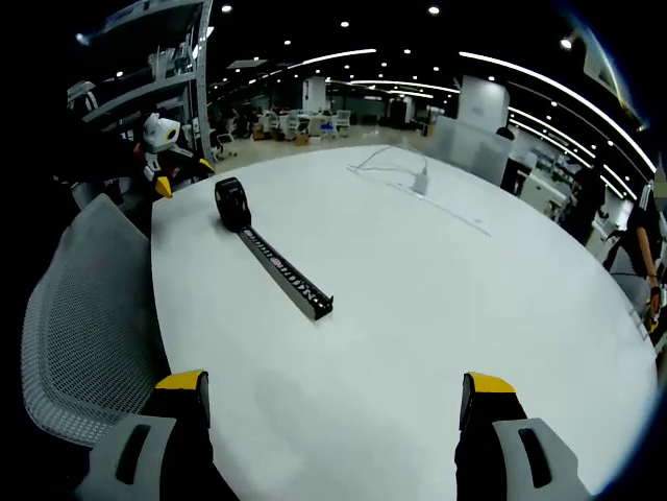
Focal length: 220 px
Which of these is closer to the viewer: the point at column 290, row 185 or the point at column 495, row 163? The point at column 290, row 185
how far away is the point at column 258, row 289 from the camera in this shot 0.261 m
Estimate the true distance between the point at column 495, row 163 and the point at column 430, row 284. 0.993 m
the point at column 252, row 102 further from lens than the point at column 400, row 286 Yes
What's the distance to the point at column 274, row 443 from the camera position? 0.135 m
